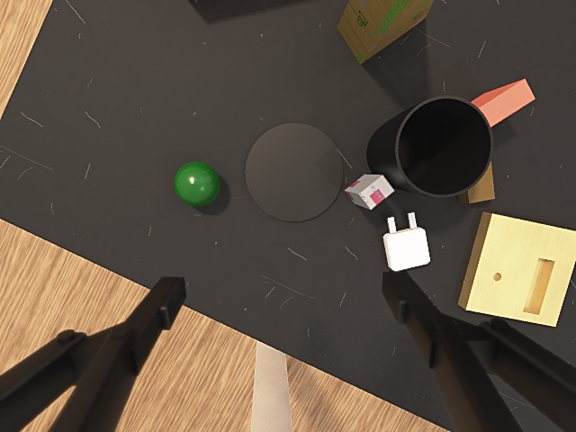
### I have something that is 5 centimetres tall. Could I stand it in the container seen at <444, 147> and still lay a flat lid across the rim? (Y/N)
Y

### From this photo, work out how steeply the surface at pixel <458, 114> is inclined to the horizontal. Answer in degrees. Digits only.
89

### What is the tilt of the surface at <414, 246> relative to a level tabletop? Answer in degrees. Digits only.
0

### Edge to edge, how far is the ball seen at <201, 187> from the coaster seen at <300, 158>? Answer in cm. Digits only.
3

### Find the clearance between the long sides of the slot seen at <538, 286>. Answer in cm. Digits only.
2

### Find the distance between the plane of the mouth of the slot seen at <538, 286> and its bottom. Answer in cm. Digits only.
1

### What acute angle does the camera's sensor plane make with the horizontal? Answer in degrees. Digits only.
8

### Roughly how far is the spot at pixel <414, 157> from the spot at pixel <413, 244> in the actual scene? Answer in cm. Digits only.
9

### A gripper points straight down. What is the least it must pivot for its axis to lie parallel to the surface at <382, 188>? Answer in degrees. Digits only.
90

